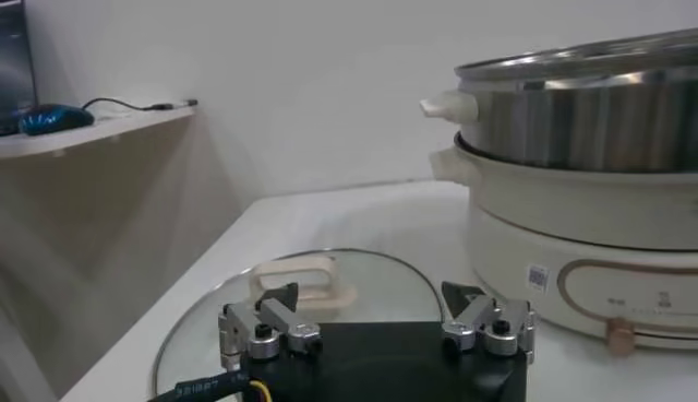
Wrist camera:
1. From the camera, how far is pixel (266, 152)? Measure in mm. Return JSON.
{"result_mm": 732}
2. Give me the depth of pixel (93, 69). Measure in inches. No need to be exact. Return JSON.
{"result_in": 28}
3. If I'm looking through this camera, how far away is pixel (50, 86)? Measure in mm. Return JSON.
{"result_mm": 725}
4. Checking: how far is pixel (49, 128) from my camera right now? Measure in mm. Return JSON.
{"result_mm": 457}
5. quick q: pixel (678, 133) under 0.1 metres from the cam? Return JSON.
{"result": false}
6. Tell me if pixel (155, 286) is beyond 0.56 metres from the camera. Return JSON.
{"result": true}
